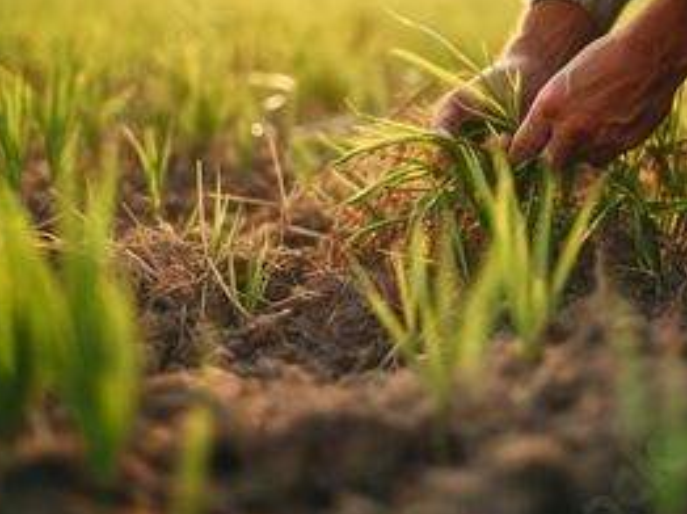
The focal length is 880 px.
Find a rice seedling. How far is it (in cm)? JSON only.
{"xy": [93, 334], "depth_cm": 47.8}
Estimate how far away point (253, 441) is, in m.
0.487
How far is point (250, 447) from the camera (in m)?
0.486
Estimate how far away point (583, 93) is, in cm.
78.6
